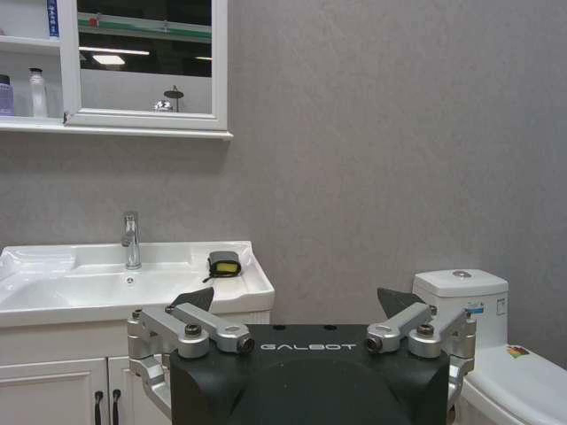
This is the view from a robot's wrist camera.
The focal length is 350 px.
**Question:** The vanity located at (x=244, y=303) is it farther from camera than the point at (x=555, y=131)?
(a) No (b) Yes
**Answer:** (a) No

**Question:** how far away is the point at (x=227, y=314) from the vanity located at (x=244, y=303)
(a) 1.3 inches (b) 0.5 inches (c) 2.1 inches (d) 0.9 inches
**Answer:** (c) 2.1 inches

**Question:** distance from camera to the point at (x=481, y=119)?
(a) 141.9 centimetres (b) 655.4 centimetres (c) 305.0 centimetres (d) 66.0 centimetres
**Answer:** (a) 141.9 centimetres

